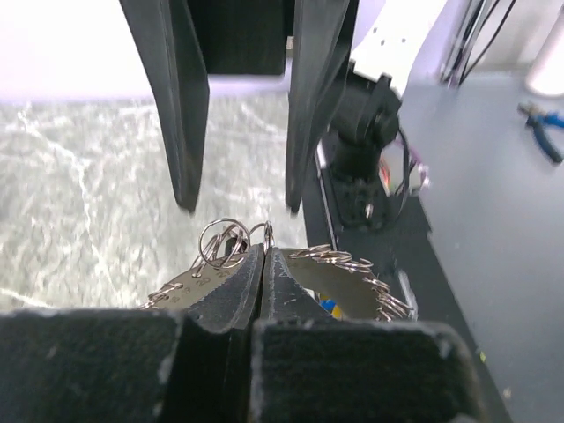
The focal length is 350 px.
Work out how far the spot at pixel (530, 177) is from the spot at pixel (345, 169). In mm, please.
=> 278 mm
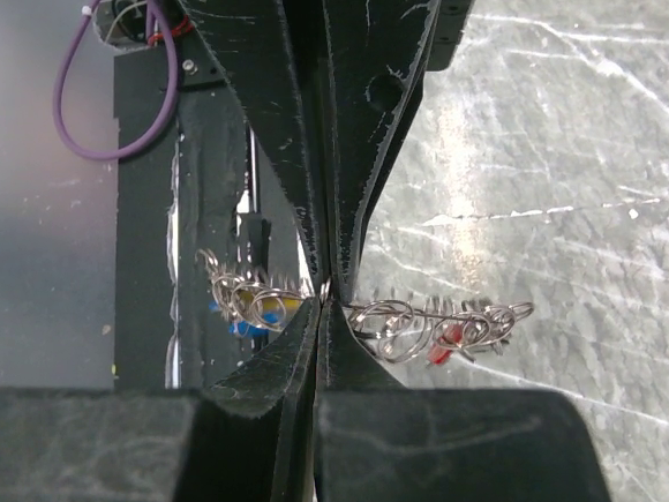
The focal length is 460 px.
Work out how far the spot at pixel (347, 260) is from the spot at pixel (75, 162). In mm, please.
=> 370 mm
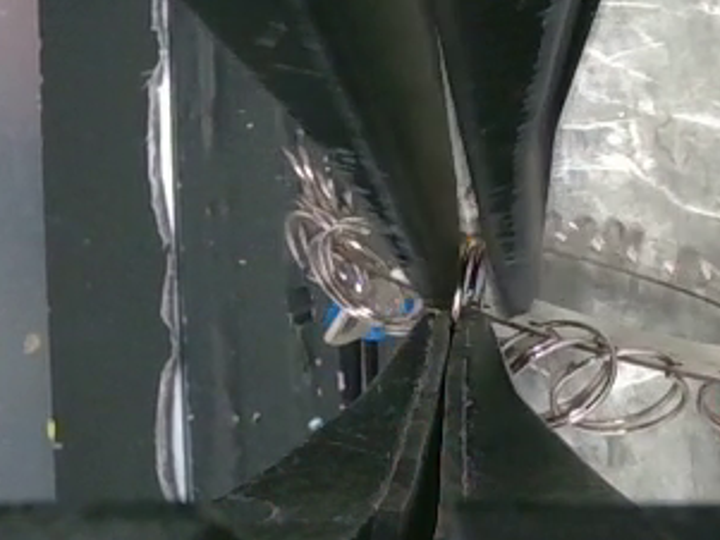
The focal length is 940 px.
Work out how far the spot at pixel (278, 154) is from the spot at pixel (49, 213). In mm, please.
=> 96 mm
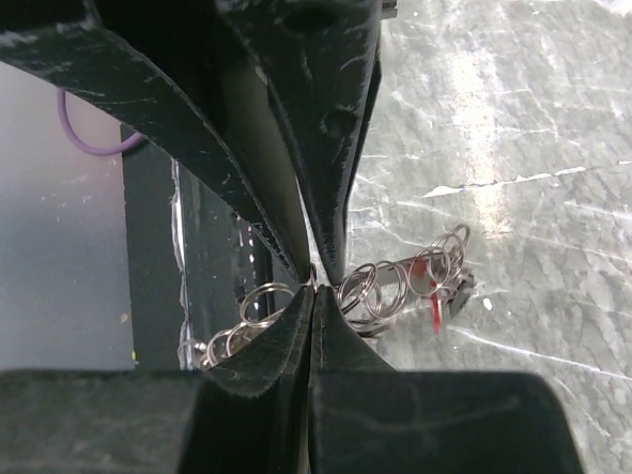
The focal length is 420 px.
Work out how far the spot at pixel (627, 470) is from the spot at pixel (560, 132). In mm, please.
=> 226 mm
